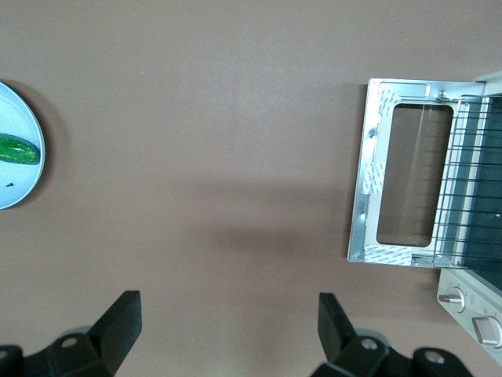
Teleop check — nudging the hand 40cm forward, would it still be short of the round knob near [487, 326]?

no

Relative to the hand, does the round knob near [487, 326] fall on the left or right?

It's right for the round knob near [487, 326].

